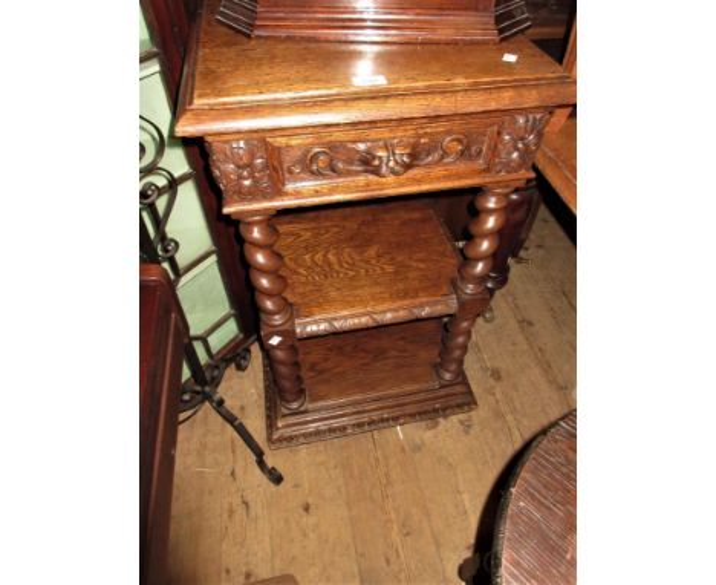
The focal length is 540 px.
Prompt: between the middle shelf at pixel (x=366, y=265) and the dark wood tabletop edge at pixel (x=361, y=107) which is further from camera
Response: The more distant is the middle shelf.

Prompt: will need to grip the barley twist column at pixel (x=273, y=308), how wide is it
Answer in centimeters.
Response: The barley twist column at pixel (x=273, y=308): about 5.4 centimeters.

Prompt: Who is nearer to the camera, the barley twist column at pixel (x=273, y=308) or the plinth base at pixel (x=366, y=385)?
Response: The nearer one is the barley twist column.

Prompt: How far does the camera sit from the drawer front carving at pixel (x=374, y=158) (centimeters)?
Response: That's 76.4 centimeters.

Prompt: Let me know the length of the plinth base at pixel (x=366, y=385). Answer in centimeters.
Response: I'd guess 45.6 centimeters.

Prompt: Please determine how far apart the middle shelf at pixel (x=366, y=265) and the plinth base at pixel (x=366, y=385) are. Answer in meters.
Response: 0.302 meters or so.

